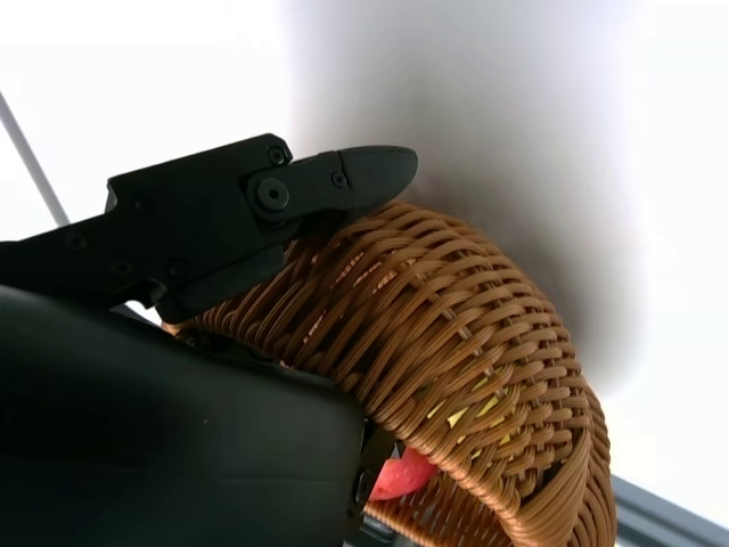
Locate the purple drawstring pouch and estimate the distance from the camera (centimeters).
I can't find the purple drawstring pouch in this picture.
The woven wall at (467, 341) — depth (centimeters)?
about 11.2 centimeters
